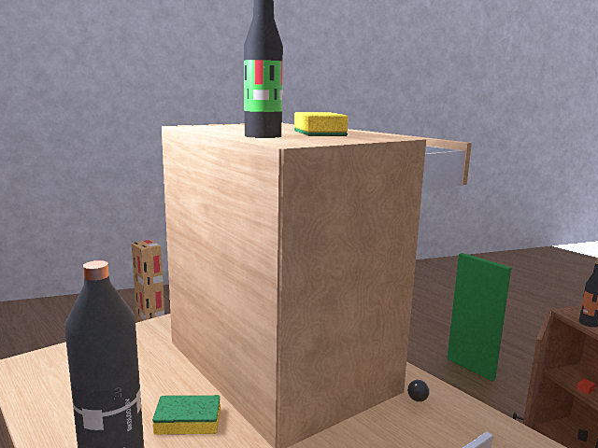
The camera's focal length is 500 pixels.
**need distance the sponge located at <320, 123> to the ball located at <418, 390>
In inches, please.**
19.2

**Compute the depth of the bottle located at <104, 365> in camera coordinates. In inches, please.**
24.7

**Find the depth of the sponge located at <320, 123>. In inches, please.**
32.3

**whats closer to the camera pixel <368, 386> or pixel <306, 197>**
pixel <306, 197>

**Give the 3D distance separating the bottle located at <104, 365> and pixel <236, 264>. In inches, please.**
9.5

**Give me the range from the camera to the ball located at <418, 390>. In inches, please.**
34.5

